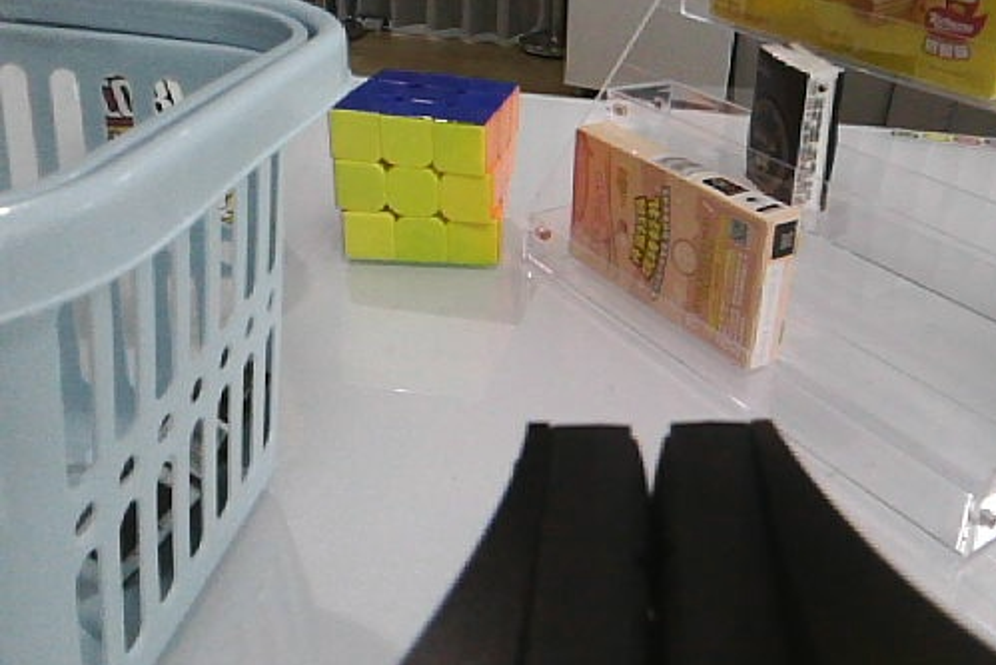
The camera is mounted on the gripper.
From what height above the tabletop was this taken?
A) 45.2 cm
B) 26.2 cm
B)
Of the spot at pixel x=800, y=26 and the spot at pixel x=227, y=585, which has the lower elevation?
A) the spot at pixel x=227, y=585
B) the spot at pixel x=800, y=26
A)
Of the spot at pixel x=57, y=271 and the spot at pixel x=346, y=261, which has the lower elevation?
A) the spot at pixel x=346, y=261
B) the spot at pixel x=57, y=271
A)
